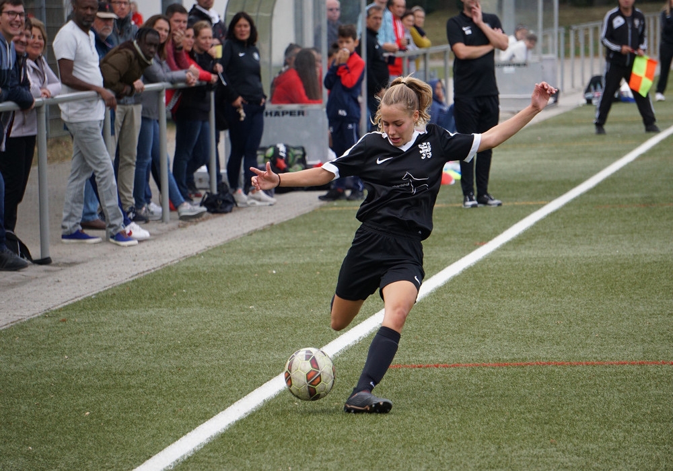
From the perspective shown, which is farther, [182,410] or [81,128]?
[81,128]

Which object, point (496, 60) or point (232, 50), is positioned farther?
point (496, 60)

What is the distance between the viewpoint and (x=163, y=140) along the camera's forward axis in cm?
2094

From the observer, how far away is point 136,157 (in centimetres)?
2047

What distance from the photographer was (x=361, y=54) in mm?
26797

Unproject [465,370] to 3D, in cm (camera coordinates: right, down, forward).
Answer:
(72, 75, 1083)

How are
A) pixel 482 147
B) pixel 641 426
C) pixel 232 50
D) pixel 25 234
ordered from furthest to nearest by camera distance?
pixel 232 50, pixel 25 234, pixel 482 147, pixel 641 426

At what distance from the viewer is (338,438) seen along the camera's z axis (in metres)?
8.84

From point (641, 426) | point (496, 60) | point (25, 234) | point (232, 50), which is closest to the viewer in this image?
point (641, 426)

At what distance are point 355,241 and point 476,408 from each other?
1.26m

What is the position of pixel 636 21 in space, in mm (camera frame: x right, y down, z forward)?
(5381, -3847, 34781)

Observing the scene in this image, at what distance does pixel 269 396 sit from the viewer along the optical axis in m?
10.1

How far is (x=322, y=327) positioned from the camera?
42.2ft

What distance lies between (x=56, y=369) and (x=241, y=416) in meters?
2.19

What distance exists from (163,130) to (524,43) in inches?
1074

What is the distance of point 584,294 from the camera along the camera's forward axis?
46.3 feet

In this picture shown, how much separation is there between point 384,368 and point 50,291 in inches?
249

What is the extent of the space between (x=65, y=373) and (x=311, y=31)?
17.5m

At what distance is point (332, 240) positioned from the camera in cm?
1902

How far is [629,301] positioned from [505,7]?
3557cm

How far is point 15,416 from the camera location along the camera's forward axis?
9734 millimetres

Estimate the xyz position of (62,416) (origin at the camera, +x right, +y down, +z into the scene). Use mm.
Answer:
(-1369, 904, 9695)

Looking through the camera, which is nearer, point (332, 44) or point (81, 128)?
point (81, 128)
